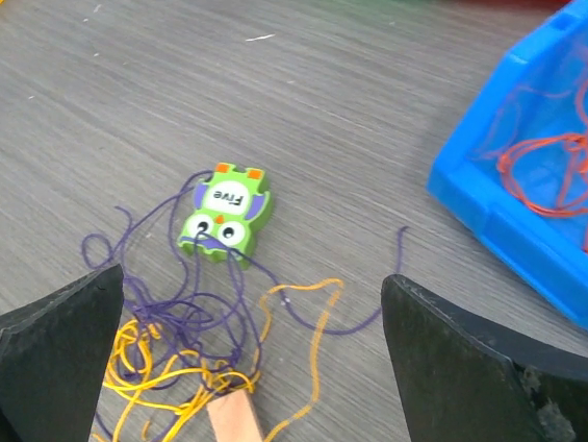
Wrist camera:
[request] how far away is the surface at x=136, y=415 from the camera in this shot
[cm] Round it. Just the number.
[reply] 27
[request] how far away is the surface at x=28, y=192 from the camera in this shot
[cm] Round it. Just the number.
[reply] 36
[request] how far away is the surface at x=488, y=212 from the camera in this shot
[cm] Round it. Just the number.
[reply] 25
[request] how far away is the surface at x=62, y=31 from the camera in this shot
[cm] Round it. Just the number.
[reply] 44
